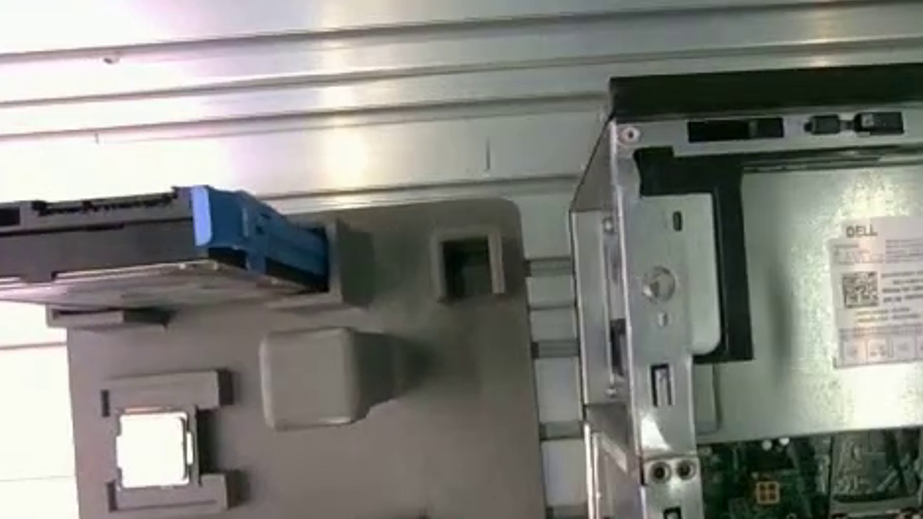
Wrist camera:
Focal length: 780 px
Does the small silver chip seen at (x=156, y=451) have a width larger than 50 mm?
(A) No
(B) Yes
A

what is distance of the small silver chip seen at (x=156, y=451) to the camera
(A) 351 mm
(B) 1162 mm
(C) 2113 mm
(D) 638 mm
A

